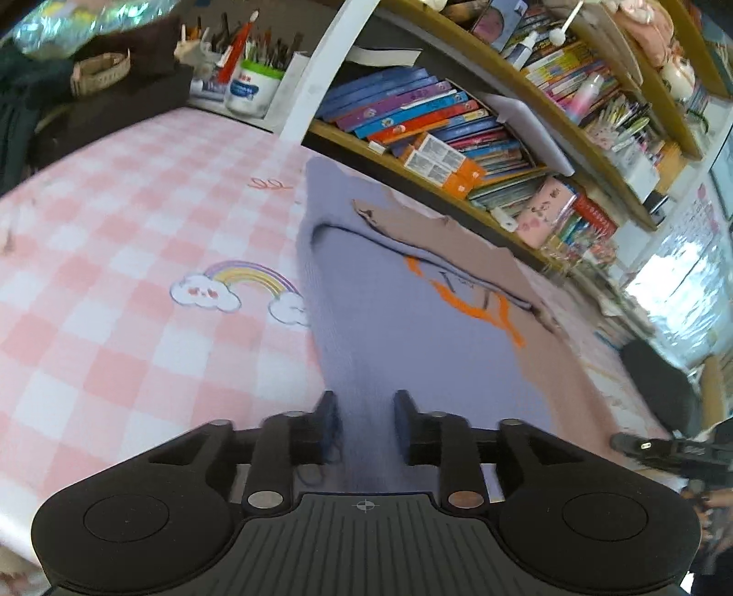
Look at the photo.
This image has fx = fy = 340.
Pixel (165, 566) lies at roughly four centimetres from the camera.
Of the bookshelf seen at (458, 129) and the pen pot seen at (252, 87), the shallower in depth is the pen pot.
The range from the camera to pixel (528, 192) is seventy centimetres.
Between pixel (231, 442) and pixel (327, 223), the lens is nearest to pixel (231, 442).
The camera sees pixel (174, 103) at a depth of forty centimetres.
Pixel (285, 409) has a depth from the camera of sixteen centimetres.
